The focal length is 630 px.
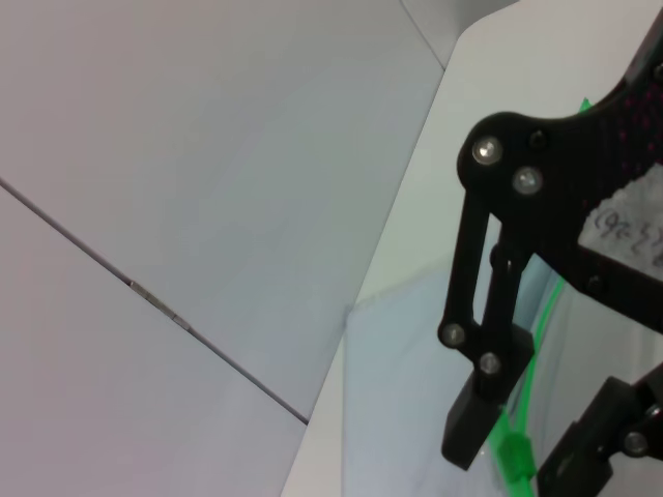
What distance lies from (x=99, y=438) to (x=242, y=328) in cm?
11.4

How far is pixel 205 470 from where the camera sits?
38.5 cm

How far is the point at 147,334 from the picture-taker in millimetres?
365

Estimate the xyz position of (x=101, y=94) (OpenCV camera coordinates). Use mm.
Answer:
(-125, -88, 357)

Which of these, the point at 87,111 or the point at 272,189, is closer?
the point at 87,111

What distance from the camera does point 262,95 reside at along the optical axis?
453mm

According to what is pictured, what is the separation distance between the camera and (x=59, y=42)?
342 mm

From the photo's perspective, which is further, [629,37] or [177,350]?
[629,37]

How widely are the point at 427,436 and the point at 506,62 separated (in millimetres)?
387

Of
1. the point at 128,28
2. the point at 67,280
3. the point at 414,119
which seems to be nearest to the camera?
the point at 67,280

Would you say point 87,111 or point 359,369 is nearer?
point 87,111

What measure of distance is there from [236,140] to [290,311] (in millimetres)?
126

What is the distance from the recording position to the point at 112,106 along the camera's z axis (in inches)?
14.23

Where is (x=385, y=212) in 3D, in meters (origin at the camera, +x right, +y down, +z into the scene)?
(0.054, -0.034, 0.558)

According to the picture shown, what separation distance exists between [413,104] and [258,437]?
13.87 inches

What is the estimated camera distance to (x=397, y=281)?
19.41 inches

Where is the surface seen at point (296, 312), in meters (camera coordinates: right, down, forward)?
(-0.020, 0.044, 0.457)

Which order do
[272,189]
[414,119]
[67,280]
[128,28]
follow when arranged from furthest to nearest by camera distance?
[414,119], [272,189], [128,28], [67,280]

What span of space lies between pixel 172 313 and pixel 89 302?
5.2 cm

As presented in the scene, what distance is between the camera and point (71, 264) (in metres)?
0.336

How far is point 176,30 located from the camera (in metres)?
0.401

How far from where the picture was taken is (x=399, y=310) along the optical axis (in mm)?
470

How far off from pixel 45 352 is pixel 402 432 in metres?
0.211
